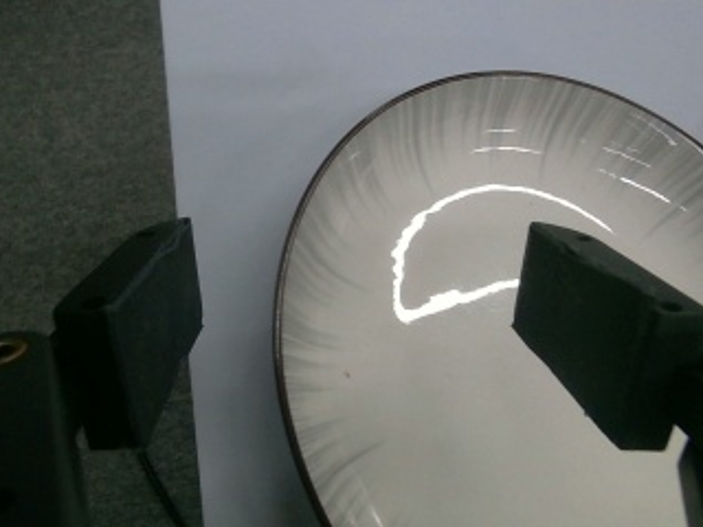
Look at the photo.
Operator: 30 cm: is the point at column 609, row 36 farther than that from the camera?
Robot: Nope.
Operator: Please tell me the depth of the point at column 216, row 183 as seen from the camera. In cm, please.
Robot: About 16.0 cm.
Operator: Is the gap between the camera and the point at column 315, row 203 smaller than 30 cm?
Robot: Yep.
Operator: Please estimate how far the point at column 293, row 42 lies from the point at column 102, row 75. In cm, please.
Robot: About 90.9 cm.
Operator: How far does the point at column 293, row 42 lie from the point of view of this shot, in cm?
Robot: About 18.7 cm.
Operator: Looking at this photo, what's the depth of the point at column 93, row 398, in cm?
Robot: About 7.2 cm.
